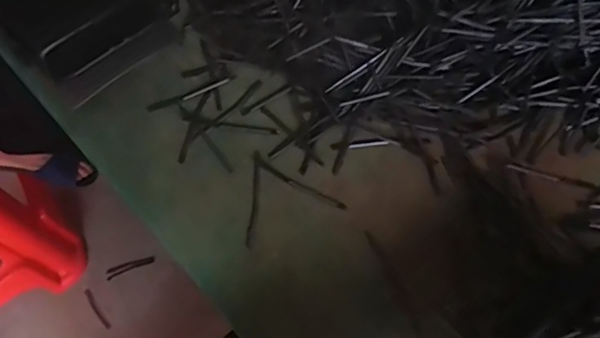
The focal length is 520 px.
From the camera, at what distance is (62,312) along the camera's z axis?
1038 millimetres

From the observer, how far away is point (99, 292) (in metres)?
1.04

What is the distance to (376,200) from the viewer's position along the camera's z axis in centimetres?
47.6

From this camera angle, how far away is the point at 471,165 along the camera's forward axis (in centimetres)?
48.7

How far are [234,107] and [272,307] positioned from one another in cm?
20.9

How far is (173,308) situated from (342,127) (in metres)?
0.65

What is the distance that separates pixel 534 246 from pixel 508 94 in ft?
0.52

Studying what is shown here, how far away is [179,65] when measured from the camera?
1.800 feet

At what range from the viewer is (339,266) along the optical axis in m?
0.44

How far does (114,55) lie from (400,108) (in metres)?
0.29

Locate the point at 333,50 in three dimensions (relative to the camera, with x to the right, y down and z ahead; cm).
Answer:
(3.4, -12.2, 53.4)

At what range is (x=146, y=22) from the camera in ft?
1.71

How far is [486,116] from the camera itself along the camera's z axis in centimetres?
51.3

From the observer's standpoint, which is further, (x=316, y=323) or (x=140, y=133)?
(x=140, y=133)

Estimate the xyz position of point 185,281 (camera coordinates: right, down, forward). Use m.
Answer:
(-0.226, 0.220, 1.019)

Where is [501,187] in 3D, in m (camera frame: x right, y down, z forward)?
(0.184, 0.017, 0.473)

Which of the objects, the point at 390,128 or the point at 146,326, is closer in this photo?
the point at 390,128

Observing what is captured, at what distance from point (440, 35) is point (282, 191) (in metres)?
0.22

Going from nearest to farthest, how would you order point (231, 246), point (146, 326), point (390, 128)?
point (231, 246) < point (390, 128) < point (146, 326)

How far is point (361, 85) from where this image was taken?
1.716 feet

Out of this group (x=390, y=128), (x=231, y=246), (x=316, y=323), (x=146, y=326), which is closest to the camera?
(x=316, y=323)

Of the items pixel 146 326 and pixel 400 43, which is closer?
pixel 400 43

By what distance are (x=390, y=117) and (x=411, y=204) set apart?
0.10 meters
